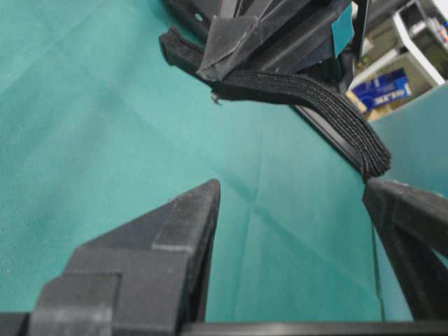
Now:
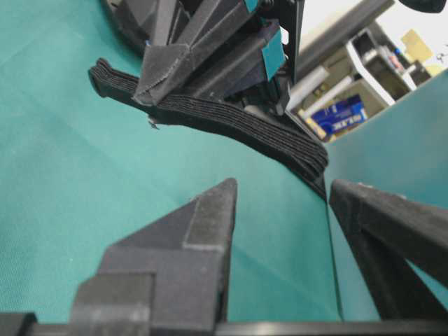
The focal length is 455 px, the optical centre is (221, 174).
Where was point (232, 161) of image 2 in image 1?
[276, 138]
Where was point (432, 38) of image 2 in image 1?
out of view
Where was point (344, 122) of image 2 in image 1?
[386, 96]
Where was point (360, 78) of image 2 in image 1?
[406, 51]
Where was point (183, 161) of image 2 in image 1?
[229, 137]
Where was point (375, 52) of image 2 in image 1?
[424, 24]
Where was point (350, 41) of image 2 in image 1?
[397, 12]
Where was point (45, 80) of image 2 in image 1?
[100, 55]
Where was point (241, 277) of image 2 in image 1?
[283, 254]
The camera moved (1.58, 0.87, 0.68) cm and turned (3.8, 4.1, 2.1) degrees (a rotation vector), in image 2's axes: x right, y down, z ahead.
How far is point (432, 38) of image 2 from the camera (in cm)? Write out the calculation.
Same point in image 1: out of view, so can't triangulate
Estimated depth ≈ 261.6 cm
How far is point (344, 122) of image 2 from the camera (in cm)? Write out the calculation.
Same point in image 1: (386, 96)
Lens distortion: small
Corrected for the turn = (386, 96) rotated by (-3.8, -4.1, -2.1) degrees = (346, 123)
Shift in x = 346 - 344 = 2 px, too small to triangulate
Estimated depth ≈ 260.3 cm
